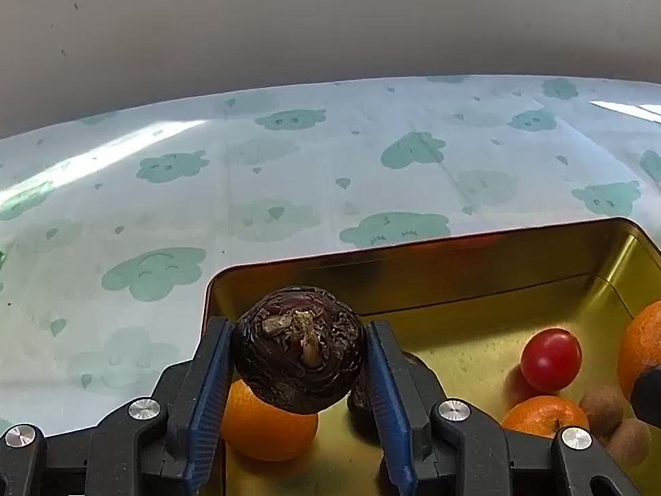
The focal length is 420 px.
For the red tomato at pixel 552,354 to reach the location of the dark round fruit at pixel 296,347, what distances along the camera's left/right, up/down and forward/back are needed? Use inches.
left: 4.6, then up: 1.1, then back: 2.2
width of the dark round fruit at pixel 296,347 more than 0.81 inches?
yep
